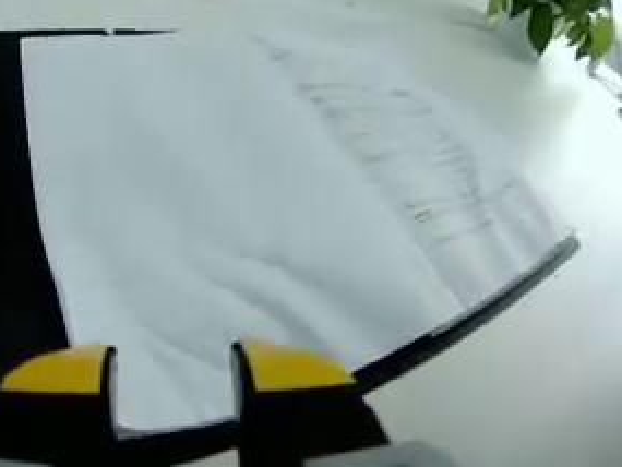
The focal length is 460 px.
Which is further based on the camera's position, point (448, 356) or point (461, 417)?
point (448, 356)

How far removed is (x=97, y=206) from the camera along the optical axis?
19.9cm

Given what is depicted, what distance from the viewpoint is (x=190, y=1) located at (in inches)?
16.44

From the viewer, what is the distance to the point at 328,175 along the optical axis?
0.272m

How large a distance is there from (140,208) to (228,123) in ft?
0.309

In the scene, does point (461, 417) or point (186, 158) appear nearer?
point (461, 417)

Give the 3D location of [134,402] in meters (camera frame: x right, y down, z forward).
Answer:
(-0.058, 0.063, 0.148)

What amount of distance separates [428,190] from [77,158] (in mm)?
217

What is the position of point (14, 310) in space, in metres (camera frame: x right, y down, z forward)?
(-0.110, 0.035, 0.150)

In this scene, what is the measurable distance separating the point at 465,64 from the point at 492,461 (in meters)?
0.544

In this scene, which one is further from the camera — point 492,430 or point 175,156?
point 175,156

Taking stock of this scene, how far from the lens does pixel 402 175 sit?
29.9 cm

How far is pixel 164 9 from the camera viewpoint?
38.4cm

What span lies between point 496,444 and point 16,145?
0.958ft

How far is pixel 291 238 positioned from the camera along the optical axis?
9.04 inches

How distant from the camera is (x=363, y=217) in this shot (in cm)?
25.8

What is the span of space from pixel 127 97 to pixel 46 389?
225 millimetres

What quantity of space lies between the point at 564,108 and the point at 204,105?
2.096 ft

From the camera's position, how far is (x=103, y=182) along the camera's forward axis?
0.690ft

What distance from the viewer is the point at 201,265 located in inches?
7.87

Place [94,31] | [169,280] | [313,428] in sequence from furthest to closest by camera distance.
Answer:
[94,31] > [169,280] > [313,428]

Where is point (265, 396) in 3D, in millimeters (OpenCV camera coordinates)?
(-8, 35, 95)

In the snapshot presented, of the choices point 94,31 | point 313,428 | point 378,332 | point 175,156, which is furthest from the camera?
point 94,31
